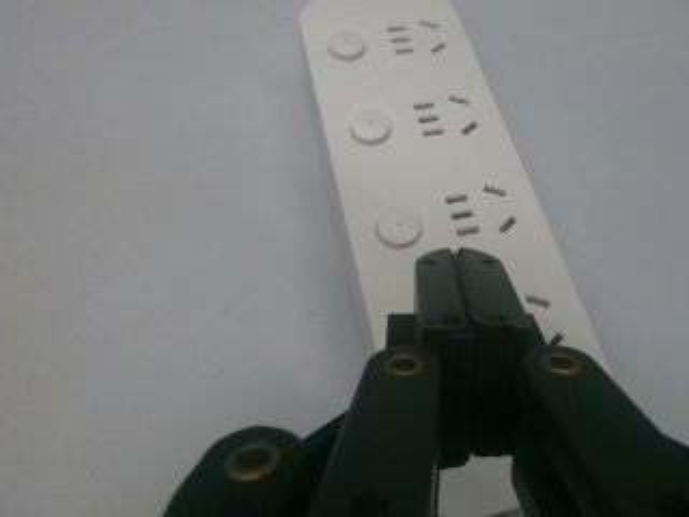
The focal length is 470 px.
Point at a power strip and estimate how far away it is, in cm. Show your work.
Location: (431, 179)
Edges: (348, 232), (520, 160)
Apparent size = √((520 - 348)² + (232 - 160)²) = 186 px
Physical size ≈ 6.6 cm
Depth = focal length · physical size / apparent size = 470 · 6.6 / 186 = 16.7 cm
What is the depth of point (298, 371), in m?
0.161
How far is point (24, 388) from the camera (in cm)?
15.2
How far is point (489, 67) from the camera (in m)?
0.225
